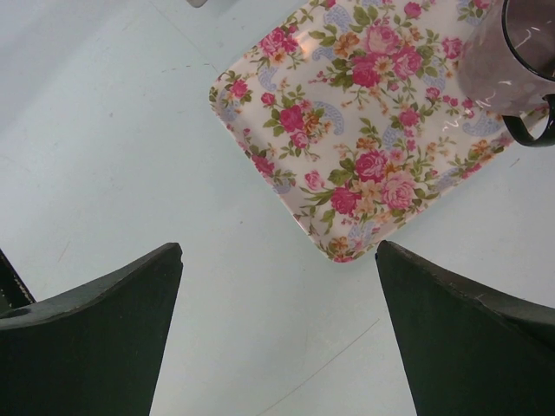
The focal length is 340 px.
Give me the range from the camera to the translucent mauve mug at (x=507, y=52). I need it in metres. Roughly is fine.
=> 0.22 m
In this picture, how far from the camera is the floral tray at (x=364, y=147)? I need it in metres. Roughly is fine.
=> 0.31 m
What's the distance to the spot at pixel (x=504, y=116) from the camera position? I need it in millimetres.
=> 282 mm
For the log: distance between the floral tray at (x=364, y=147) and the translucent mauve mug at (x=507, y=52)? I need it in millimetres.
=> 127 mm
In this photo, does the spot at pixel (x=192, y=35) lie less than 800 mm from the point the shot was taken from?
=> yes
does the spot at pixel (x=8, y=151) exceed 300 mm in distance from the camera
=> yes
